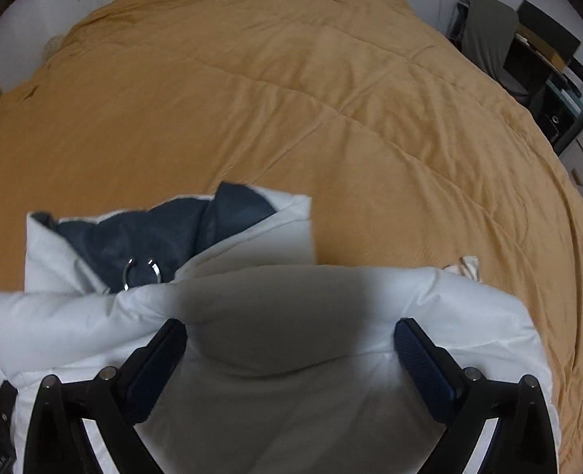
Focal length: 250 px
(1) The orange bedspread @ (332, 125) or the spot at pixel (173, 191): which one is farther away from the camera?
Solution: orange bedspread @ (332, 125)
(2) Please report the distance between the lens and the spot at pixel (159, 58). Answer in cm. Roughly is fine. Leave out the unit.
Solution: 30
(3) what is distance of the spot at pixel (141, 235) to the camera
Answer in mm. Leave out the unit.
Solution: 131
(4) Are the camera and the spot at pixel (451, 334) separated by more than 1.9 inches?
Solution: Yes
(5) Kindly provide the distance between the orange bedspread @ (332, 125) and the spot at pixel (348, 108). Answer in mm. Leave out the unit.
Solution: 39
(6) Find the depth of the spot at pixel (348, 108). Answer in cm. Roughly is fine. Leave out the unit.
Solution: 24
